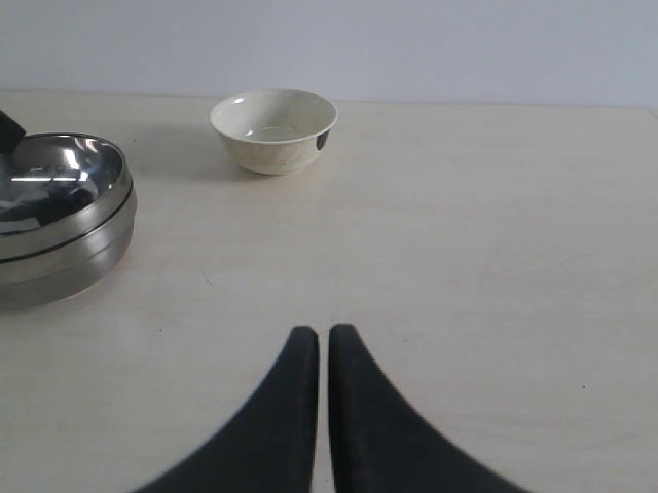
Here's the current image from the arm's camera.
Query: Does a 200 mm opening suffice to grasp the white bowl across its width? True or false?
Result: true
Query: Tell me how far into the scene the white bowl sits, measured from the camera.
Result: Its depth is about 561 mm.
